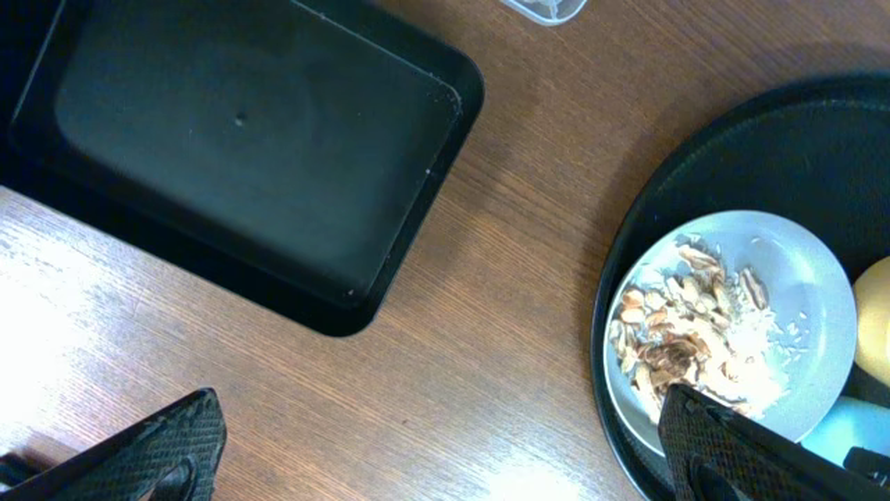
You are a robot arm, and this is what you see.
Is the black tray at x=239, y=130 closest to the left or right edge of the photo?
Left.
Which side edge, left or right, could the black tray at x=239, y=130 reach only after the longer sideways trip?
Right.
